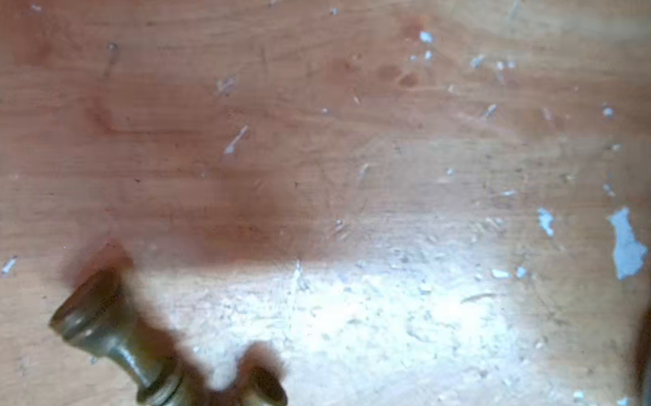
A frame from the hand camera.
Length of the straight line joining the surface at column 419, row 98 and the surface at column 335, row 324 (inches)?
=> My estimate is 2.4 in.
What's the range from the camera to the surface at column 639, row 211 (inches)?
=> 5.4 in.
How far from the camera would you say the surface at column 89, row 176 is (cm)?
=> 12.1 cm from the camera.
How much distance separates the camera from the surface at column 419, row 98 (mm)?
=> It's 123 mm away.
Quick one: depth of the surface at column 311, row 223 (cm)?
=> I'd estimate 13.0 cm.
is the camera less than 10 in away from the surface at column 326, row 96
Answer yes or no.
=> yes
